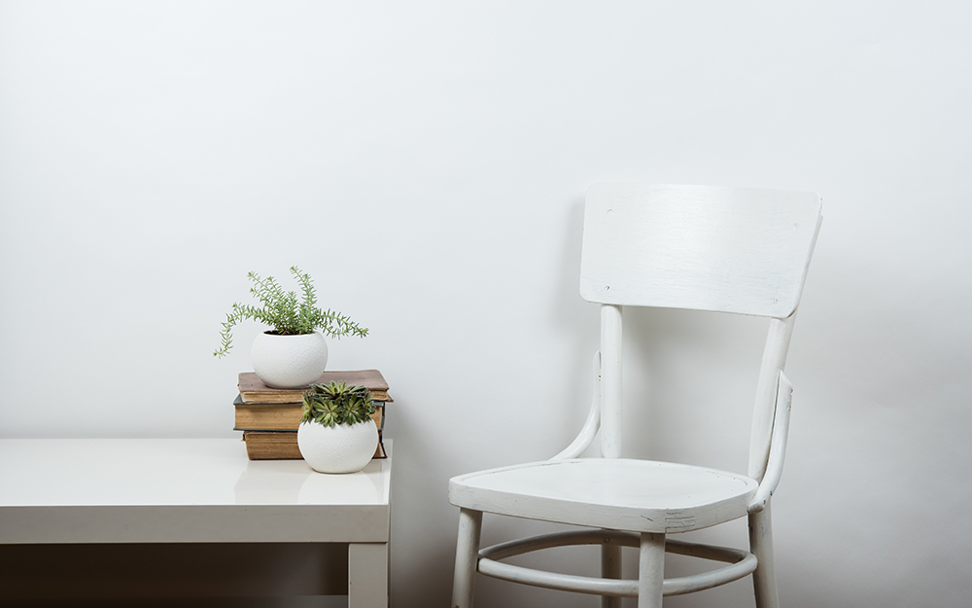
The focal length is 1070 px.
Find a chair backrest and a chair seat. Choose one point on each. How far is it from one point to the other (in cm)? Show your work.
Chair backrest: pixel (697, 271), depth ~ 158.7 cm
Chair seat: pixel (609, 493), depth ~ 133.0 cm
Offset in the image plane ~ 32.4 cm
Depth offset = 158.7 - 133.0 = 25.7 cm
Distance = sqrt(offset in the image plane**2 + depth offset**2) = sqrt(32.4**2 + 25.7**2) = 41.4 cm
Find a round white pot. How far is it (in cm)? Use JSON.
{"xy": [337, 446], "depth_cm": 139.6}
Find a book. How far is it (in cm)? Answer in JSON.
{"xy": [296, 395], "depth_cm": 148.2}
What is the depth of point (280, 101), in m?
1.689
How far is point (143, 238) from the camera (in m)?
1.682
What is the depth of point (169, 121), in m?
1.677
